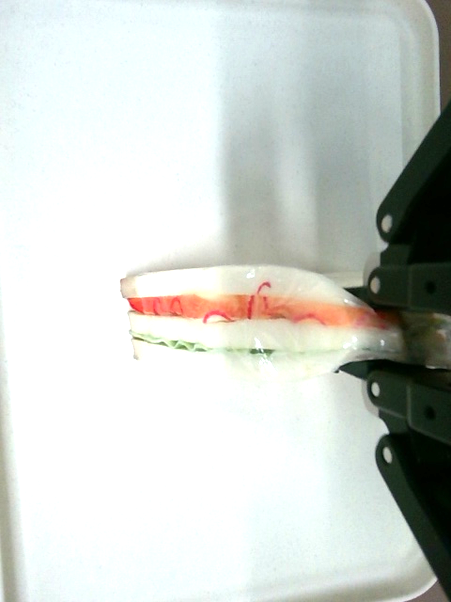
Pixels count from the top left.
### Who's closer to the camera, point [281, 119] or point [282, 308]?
I'd say point [282, 308].

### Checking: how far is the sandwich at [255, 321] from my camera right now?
0.148m or so.

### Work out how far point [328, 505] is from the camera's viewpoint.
About 0.231m.

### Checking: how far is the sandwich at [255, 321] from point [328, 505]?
I'd say 0.158m.

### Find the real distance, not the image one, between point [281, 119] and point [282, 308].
Best guess: 0.132m.

